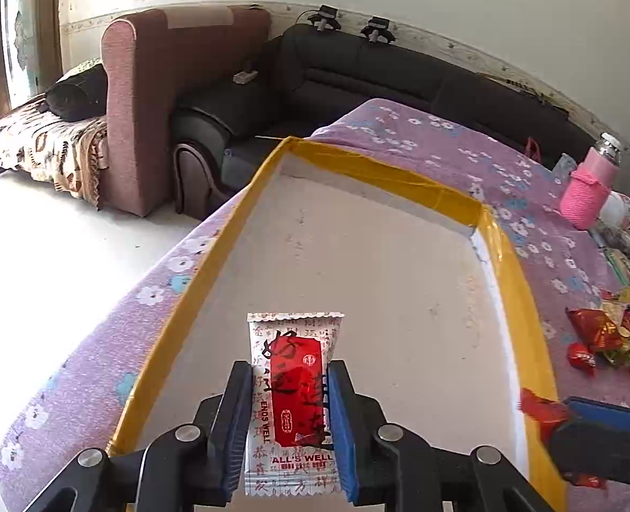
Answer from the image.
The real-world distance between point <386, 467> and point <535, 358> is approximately 0.186 metres.
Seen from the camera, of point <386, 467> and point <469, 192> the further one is point <469, 192>.
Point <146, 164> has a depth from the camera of 1.203 metres.
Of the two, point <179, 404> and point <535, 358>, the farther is point <535, 358>.
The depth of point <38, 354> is 0.802 metres.
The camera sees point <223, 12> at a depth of 1.153 metres.
